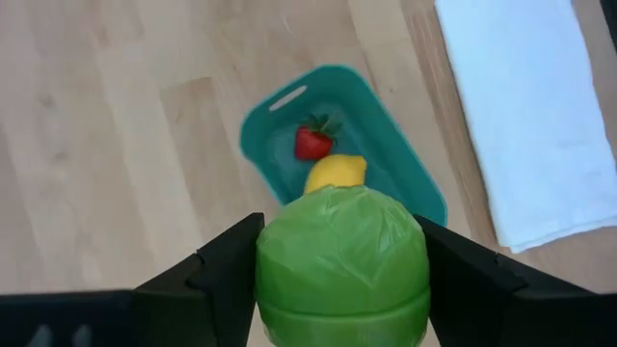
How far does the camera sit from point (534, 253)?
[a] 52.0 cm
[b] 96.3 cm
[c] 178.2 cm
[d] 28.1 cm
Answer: d
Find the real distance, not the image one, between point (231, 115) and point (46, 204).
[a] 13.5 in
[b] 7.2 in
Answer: b
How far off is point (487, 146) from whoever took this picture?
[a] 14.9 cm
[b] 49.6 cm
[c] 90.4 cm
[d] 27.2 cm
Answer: d
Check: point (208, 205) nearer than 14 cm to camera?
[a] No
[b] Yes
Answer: a
